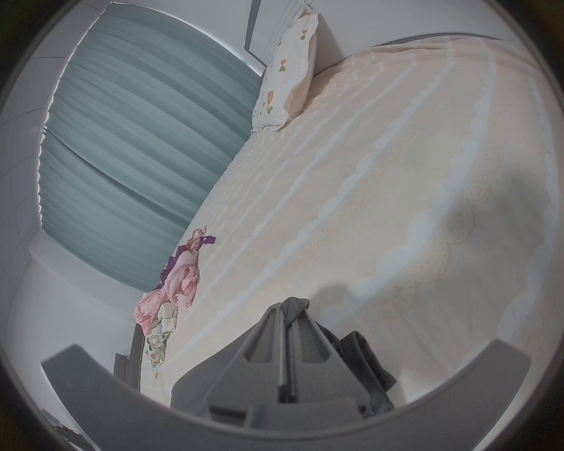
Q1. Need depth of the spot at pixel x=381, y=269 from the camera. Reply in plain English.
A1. The depth of the spot at pixel x=381, y=269 is 8.4 cm.

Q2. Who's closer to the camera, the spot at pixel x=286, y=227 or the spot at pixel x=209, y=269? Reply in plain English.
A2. Of the spot at pixel x=286, y=227 and the spot at pixel x=209, y=269, nearest the camera position is the spot at pixel x=286, y=227.

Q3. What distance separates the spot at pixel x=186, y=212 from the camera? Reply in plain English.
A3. From where the picture was taken, the spot at pixel x=186, y=212 is about 146.5 cm away.

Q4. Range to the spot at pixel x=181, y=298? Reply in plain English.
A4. The distance between the lens and the spot at pixel x=181, y=298 is 29.5 cm.

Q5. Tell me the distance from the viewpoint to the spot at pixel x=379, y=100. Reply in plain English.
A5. Seen from the camera, the spot at pixel x=379, y=100 lies at a depth of 15.3 cm.

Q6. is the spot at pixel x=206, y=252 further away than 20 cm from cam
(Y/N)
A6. Y.

